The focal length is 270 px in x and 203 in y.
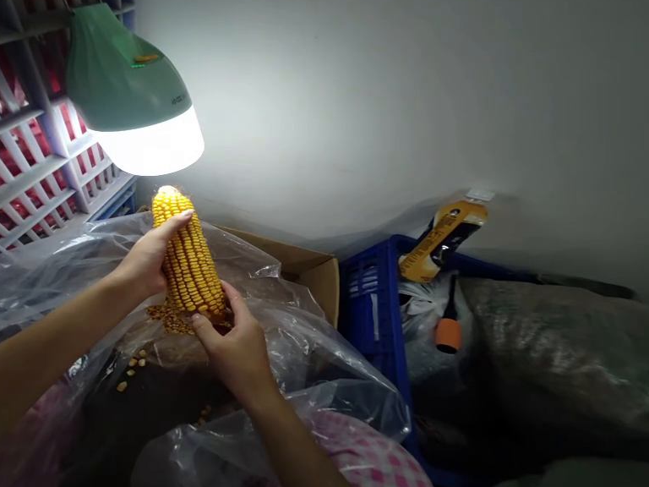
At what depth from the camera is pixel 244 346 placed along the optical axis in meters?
0.226

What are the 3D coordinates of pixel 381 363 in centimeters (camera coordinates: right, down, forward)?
(7.8, 24.1, 46.0)

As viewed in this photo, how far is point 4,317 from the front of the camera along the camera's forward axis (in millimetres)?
148

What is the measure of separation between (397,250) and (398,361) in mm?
265

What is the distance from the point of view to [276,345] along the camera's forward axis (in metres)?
0.443

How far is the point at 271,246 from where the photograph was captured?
0.576 m

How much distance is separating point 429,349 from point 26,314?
548mm

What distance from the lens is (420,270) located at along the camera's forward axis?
549mm

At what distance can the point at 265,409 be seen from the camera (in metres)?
0.211

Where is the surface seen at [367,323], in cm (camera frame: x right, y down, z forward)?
(7.1, 19.2, 54.0)

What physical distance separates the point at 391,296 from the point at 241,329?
1.058ft

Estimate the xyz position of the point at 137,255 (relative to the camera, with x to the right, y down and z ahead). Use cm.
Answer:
(-16.5, 1.6, 20.3)

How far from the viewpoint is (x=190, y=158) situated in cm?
24.1

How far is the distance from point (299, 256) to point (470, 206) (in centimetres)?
31.5

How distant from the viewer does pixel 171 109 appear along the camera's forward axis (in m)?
0.184

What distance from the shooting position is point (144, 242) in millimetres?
213
